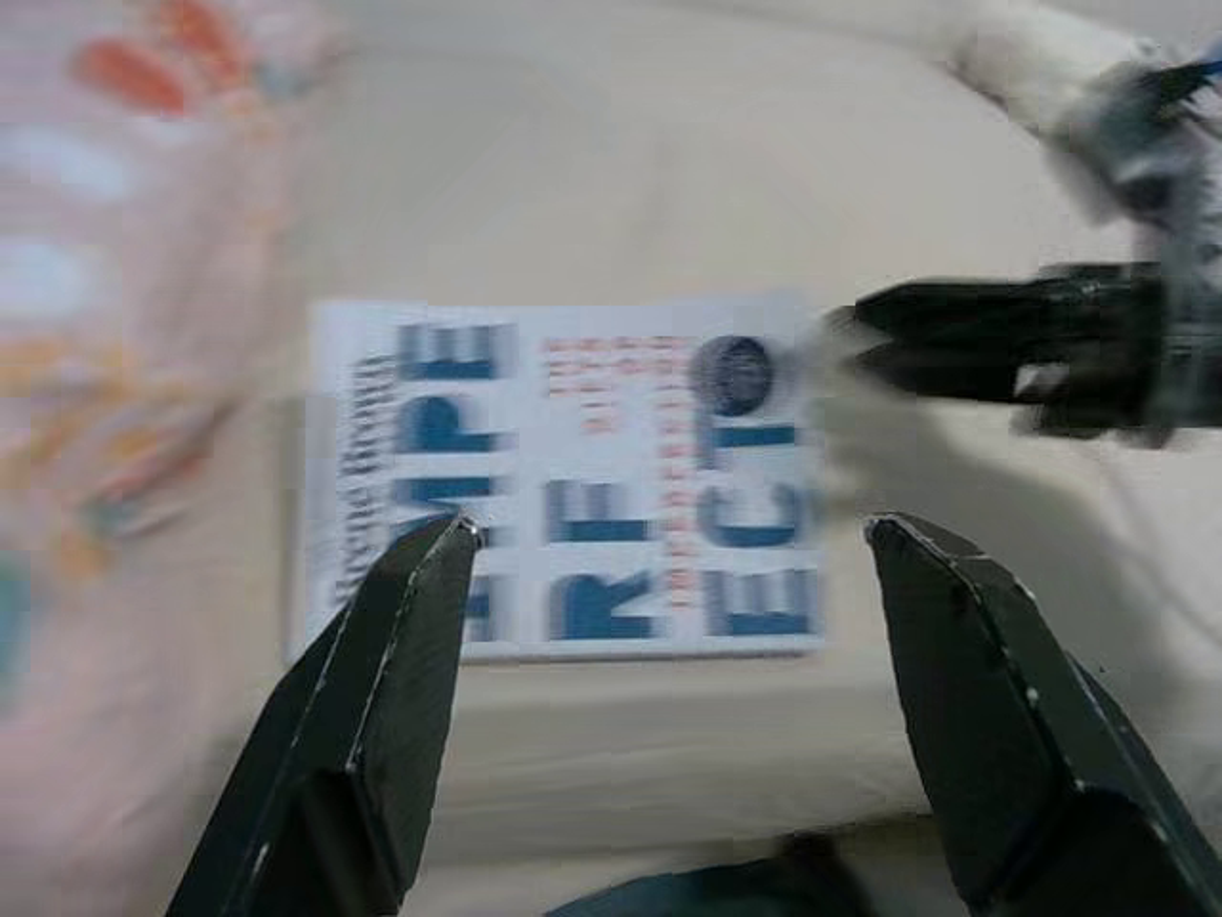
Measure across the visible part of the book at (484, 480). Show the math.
Actual size ≈ 20.3 cm
Opposite edges: (305, 483), (815, 475)
Apparent size = sqrt((815 - 305)^2 + (483 - 475)^2) = 510 px
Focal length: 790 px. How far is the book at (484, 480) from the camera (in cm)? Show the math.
Depth = focal length * actual size / apparent size = 790 * 20.3 / 510 = 31.4 cm
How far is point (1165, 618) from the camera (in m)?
0.327
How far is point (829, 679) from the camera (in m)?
0.297
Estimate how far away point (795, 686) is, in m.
0.295
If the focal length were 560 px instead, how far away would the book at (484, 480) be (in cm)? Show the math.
Depth = focal length * actual size / apparent size = 560 * 20.3 / 510 = 22.3 cm
